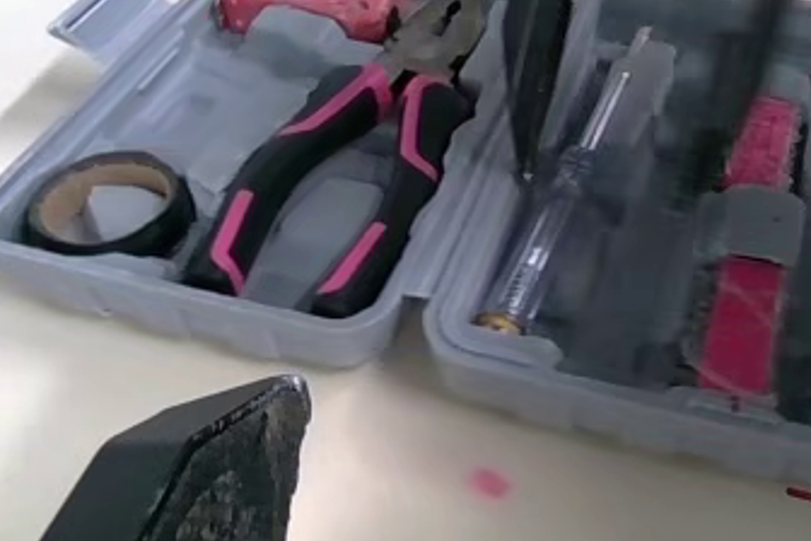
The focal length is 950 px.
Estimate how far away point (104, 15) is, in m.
0.30
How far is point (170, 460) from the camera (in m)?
0.07
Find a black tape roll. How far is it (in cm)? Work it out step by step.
Pixel: (59, 201)
Opposite edges: (30, 204), (191, 204)
Apparent size = 191 - 30 = 161 px
Physical size ≈ 4.5 cm
Distance = focal length × physical size / apparent size = 950 × 4.5 / 161 = 26.6 cm
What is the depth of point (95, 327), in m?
0.25
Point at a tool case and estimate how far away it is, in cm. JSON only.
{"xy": [191, 92], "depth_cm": 30.5}
